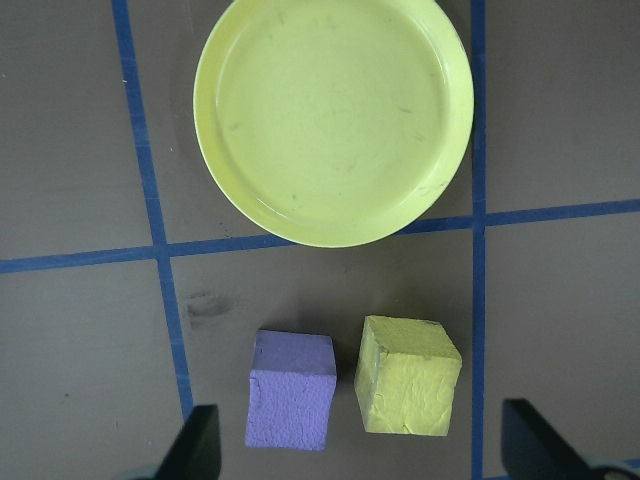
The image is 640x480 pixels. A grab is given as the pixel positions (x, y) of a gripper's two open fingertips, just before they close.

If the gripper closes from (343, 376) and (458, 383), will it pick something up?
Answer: Yes

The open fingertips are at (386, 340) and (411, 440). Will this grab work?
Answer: No

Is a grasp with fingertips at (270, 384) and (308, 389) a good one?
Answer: No

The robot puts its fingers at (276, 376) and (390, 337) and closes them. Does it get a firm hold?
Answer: No

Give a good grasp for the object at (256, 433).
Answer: [[237, 383], [341, 390]]

